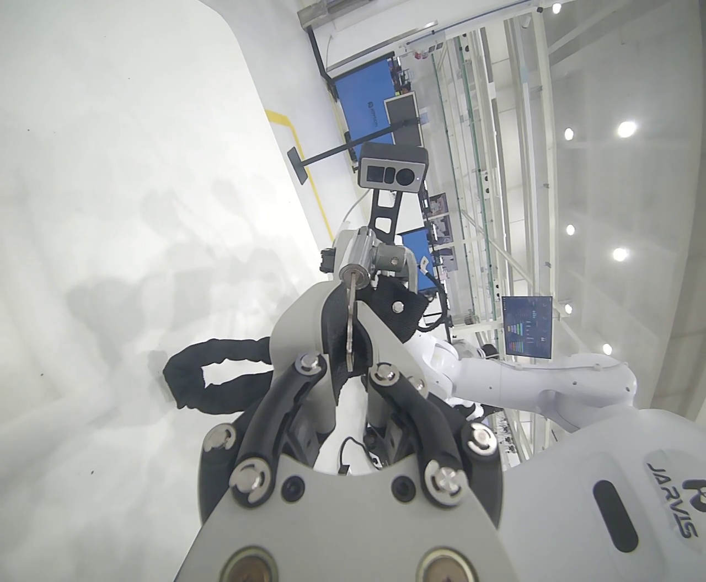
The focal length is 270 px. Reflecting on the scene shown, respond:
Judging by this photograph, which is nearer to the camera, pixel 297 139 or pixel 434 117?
pixel 297 139

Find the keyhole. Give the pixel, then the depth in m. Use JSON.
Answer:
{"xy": [354, 274], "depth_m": 0.160}

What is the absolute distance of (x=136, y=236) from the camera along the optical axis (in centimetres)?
24.9

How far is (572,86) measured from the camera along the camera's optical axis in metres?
3.053

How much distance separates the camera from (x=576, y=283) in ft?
13.083

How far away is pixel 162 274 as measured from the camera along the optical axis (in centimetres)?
27.0

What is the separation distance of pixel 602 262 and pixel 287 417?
4869 mm

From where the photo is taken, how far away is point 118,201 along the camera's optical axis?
0.237 metres

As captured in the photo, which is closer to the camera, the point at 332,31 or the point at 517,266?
the point at 332,31

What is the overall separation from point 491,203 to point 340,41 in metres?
3.431

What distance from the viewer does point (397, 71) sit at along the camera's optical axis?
3.504 meters

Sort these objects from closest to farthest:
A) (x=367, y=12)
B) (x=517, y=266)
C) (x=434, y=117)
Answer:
(x=367, y=12), (x=434, y=117), (x=517, y=266)

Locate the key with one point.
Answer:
(351, 302)

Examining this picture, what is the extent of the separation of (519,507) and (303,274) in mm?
496

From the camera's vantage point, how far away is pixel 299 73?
2.795 m

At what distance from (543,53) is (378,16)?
2.189 m

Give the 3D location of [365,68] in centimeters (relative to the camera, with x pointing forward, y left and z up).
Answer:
(345.4, -27.5, 316.2)

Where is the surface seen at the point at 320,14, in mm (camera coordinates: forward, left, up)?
(2958, 303, 3447)

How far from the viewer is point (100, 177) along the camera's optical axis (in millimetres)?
225
